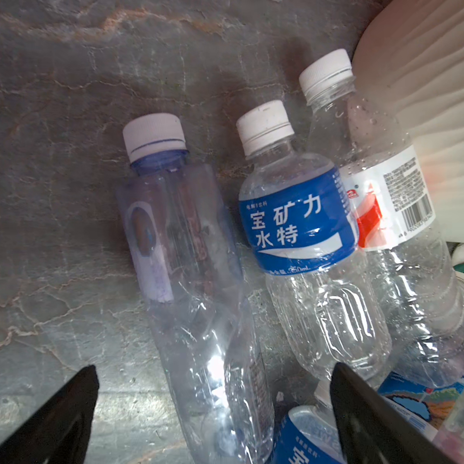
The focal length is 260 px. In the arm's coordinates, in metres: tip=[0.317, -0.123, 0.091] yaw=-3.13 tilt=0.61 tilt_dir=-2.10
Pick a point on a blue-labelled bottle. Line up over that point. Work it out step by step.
Blue-labelled bottle: pixel (298, 218)
Where the gripper would land: (187, 345)
Gap right in the picture ≈ 0.057 m
Gap up in the picture ≈ 0.058 m
Picture right, in the arm's axes = (cos(yaw), sin(yaw)) = (cos(-3.13), sin(-3.13)) = (-1.000, -0.012)
Picture up, in the arm's axes = (-sin(yaw), cos(yaw)) = (0.012, -1.000)
Move = gap right × picture right + gap up × picture up = 0.057 × (-1.000, -0.012) + 0.058 × (0.012, -1.000) = (-0.056, -0.059) m
Target = tip + move = (0.317, -0.123) + (-0.056, -0.059) = (0.261, -0.182) m
Length of the move = √((-0.056)² + (-0.059)²) = 0.081 m
Lined up already (within 0.02 m)? 0.081 ≥ 0.02, so no
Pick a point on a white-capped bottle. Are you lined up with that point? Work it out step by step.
White-capped bottle: pixel (357, 136)
Where the gripper would land: (187, 345)
Gap right in the picture ≈ 0.104 m
Gap up in the picture ≈ 0.107 m
Picture right, in the arm's axes = (cos(yaw), sin(yaw)) = (cos(-3.13), sin(-3.13)) = (-1.000, -0.012)
Picture up, in the arm's axes = (-sin(yaw), cos(yaw)) = (0.012, -1.000)
Move = gap right × picture right + gap up × picture up = 0.104 × (-1.000, -0.012) + 0.107 × (0.012, -1.000) = (-0.103, -0.108) m
Target = tip + move = (0.317, -0.123) + (-0.103, -0.108) = (0.214, -0.231) m
Length of the move = √((-0.103)² + (-0.108)²) = 0.149 m
Lined up (within 0.02 m)? 0.149 ≥ 0.02, so no
